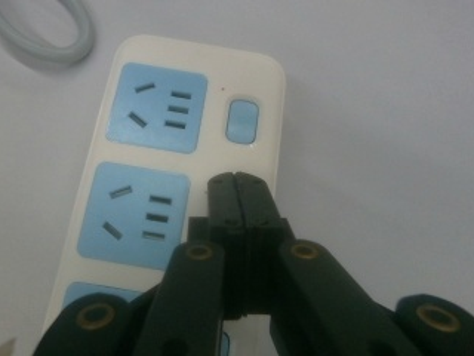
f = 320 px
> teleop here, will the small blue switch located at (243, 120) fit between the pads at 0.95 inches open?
yes
